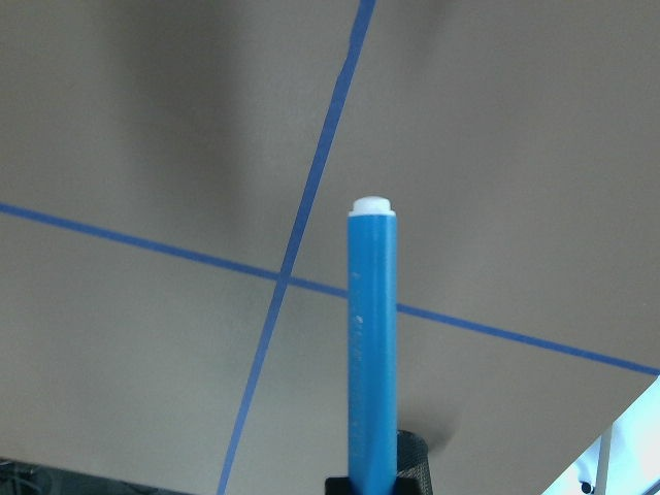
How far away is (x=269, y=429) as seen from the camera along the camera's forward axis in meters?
0.62

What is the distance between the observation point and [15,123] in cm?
39.0

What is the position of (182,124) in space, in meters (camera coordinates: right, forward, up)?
(-0.118, 0.378, 0.097)

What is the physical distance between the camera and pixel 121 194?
1.388ft

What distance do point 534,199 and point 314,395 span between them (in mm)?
339

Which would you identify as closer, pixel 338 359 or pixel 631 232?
pixel 631 232

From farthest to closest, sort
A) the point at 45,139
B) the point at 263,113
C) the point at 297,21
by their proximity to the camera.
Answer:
the point at 45,139, the point at 263,113, the point at 297,21

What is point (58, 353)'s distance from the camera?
0.57 metres

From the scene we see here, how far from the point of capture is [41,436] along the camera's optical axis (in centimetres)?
67.6

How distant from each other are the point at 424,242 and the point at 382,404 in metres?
0.30

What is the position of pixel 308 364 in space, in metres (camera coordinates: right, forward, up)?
(-0.024, 0.539, -0.135)

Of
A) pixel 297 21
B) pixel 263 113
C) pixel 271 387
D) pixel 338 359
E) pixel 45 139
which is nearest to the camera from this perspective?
pixel 297 21

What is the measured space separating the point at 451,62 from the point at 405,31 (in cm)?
3.9

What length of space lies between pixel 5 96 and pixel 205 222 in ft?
0.60

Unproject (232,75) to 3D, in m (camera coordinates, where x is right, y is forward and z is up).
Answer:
(-0.072, 0.353, 0.126)

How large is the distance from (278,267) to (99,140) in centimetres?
18.9

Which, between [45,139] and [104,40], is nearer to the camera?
[104,40]

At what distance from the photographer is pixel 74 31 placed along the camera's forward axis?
34.3cm

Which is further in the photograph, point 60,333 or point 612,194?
point 60,333

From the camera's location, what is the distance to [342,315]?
487 millimetres

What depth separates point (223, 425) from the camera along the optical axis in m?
0.62

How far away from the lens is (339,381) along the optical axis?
1.798 ft

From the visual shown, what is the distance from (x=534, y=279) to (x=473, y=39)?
22.7 cm
